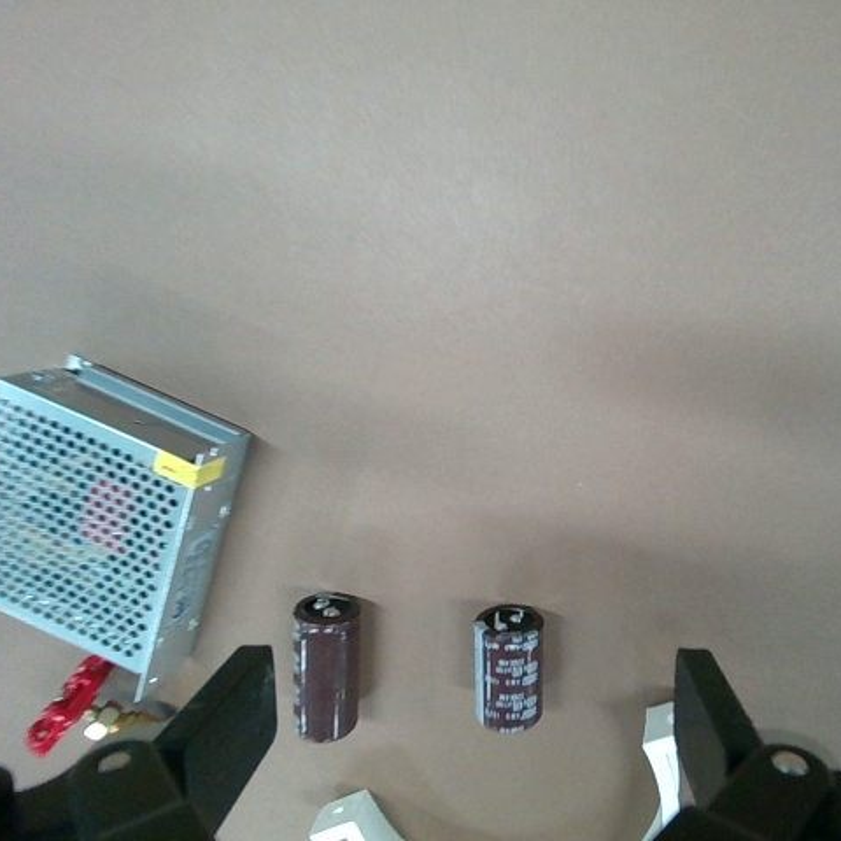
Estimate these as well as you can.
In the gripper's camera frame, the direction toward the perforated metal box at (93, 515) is up.
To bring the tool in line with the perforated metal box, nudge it left.
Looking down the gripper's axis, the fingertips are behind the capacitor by twelve centimetres.
